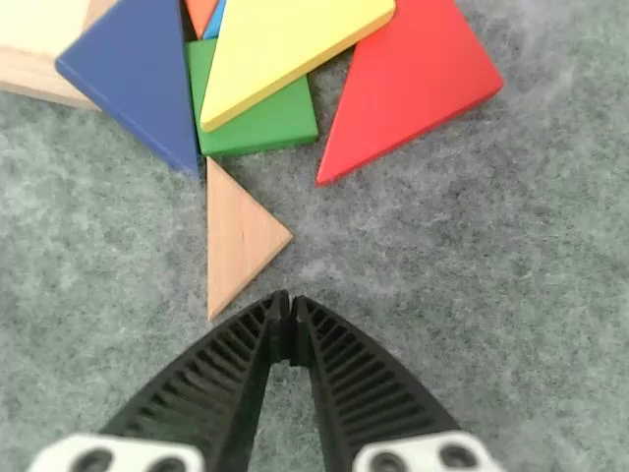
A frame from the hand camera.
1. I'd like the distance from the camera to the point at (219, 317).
133 mm
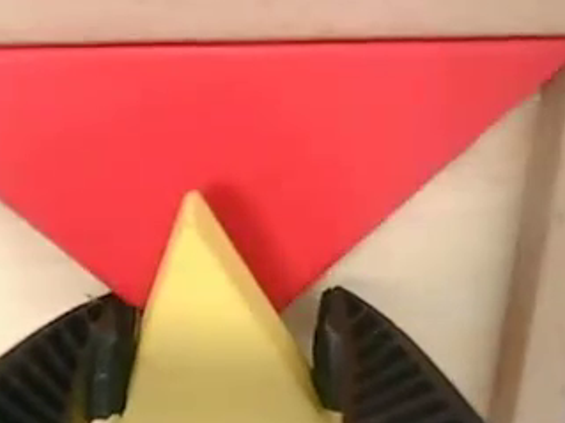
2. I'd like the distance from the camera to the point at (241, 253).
115 mm
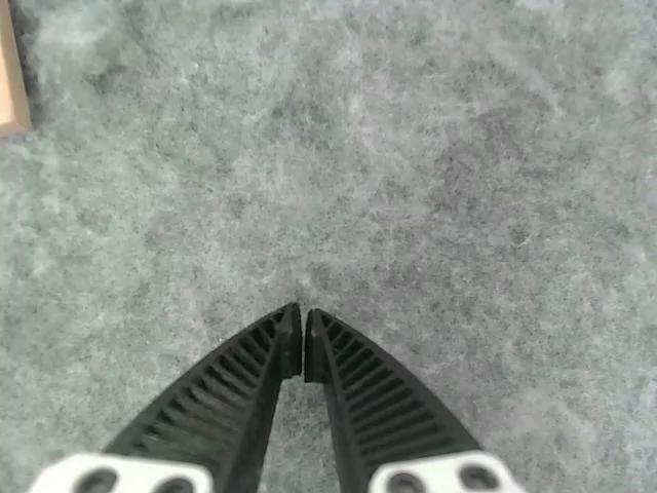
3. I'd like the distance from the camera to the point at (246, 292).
133 mm
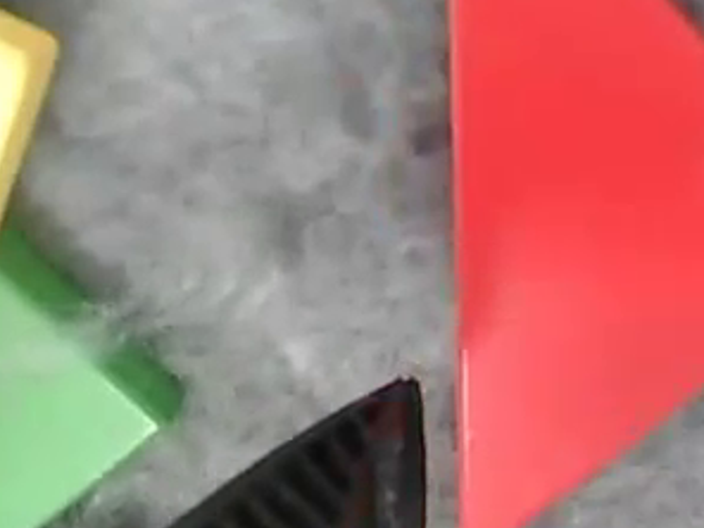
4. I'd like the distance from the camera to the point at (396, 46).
124 mm
